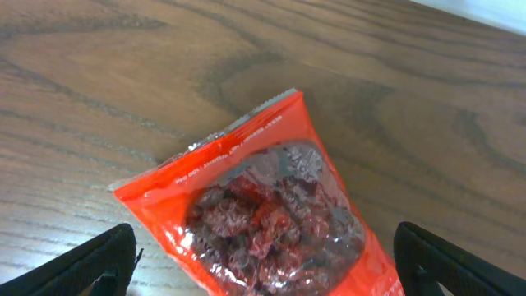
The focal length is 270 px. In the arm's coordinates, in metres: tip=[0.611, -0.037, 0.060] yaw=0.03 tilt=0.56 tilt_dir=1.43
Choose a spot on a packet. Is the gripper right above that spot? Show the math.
Packet: pixel (242, 205)
Where the gripper would land: (253, 228)
Offset right in the image ≈ -0.006 m
Offset up in the image ≈ 0.010 m
Image right, in the arm's axes = (cos(yaw), sin(yaw)) = (cos(0.03), sin(0.03)) = (1.000, 0.030)
Image up, in the arm's axes = (-sin(yaw), cos(yaw)) = (-0.030, 1.000)
Move = offset right * image right + offset up * image up = -0.006 * (1.000, 0.030) + 0.010 * (-0.030, 1.000) = (-0.006, 0.010) m
Goal = tip + move = (0.611, -0.037) + (-0.006, 0.010) = (0.605, -0.027) m
Distance to move = sqrt((-0.006)^2 + 0.010^2) = 0.012 m
Lined up (within 0.02 m)? 0.012 < 0.02, so yes
